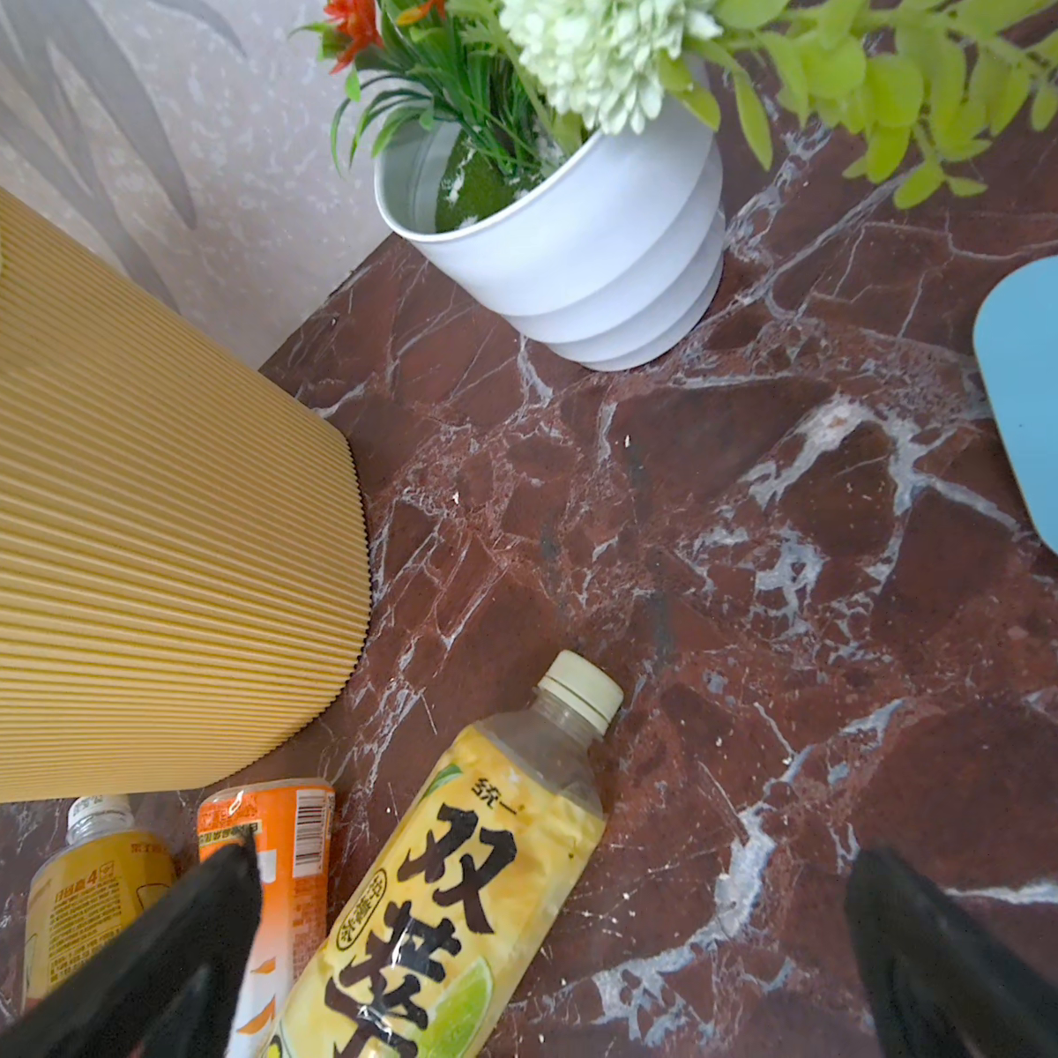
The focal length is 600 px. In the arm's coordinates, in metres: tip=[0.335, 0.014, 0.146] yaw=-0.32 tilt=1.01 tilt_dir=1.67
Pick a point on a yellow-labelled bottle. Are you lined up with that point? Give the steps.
Yellow-labelled bottle: pixel (405, 986)
Where the gripper would land, going straight down: (761, 843)
Gap right in the image ~ -0.092 m
Gap up in the image ~ -0.035 m
Image right, in the arm's axes = (cos(yaw), sin(yaw)) = (cos(-0.32), sin(-0.32)) = (0.949, -0.315)
Image up, in the arm's axes = (-sin(yaw), cos(yaw)) = (0.315, 0.949)
Move = gap right * image right + gap up * image up = -0.092 * (0.949, -0.315) + (-0.035) * (0.315, 0.949) = (-0.098, -0.004) m
Goal = tip + move = (0.335, 0.014) + (-0.098, -0.004) = (0.237, 0.010) m
Distance to move = sqrt((-0.098)**2 + (-0.004)**2) = 0.098 m
Lined up (within 0.02 m)? 0.098 >= 0.02, so no
